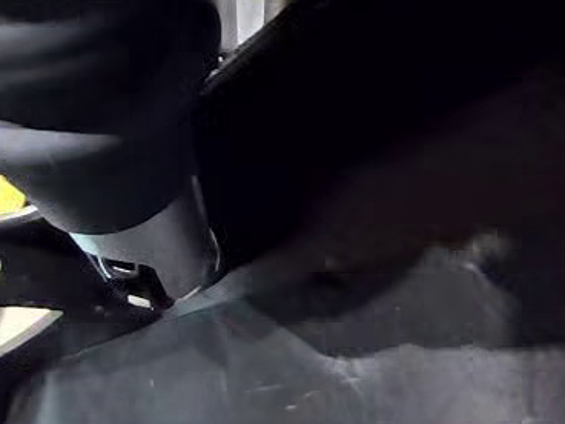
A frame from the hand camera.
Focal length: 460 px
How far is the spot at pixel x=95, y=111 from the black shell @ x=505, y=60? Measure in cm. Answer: around 8.7 centimetres
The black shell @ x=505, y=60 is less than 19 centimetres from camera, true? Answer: yep
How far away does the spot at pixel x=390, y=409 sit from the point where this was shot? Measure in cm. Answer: around 11.0 centimetres
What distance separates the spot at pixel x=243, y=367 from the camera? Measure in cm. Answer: around 13.6 centimetres
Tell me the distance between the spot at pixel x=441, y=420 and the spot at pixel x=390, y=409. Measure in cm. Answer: around 1.1 centimetres
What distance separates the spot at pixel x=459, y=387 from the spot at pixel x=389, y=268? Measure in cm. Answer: around 2.8 centimetres
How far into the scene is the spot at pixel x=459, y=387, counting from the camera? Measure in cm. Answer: around 10.2 centimetres
